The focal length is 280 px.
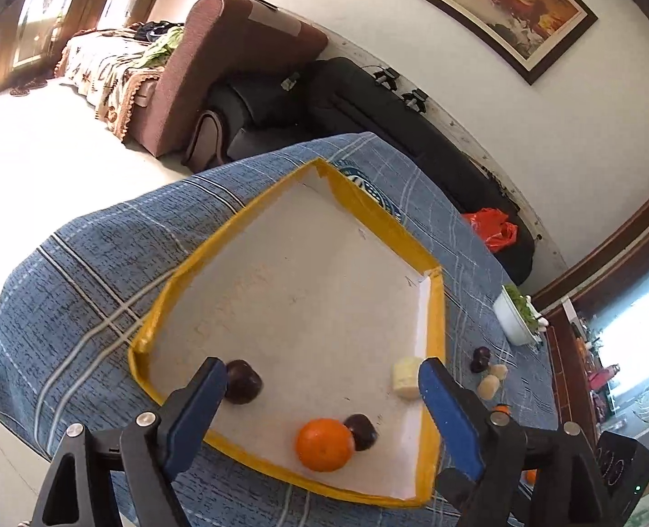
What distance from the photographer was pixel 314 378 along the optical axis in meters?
0.20

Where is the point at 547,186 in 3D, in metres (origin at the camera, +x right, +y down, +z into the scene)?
(1.484, -0.549, 1.378)

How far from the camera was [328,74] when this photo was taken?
1.35 metres

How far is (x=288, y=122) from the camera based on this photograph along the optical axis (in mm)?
1344

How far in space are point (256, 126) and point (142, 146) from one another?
0.70 meters

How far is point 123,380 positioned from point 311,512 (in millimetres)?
141

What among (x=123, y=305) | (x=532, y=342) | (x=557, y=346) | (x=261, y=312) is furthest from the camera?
(x=557, y=346)

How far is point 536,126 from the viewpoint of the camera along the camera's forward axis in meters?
1.23

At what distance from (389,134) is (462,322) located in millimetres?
1317

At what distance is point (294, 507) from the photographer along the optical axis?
12.2 cm

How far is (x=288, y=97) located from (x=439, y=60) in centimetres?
97.3

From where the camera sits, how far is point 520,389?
39.3cm

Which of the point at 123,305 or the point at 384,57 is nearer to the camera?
the point at 123,305

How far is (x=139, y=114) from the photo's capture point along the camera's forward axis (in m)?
1.06

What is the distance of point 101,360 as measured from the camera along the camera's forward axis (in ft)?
0.37

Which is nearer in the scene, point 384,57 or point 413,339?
point 413,339

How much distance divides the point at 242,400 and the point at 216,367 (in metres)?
0.07

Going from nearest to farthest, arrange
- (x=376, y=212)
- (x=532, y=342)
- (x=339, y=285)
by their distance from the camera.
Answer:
(x=339, y=285), (x=376, y=212), (x=532, y=342)

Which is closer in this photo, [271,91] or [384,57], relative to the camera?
[271,91]

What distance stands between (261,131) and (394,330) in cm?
117.7

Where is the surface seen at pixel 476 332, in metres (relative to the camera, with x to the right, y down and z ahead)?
(0.250, 0.110, 0.401)

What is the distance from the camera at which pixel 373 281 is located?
1.049ft

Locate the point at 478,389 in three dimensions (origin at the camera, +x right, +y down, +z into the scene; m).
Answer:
(0.222, 0.176, 0.328)
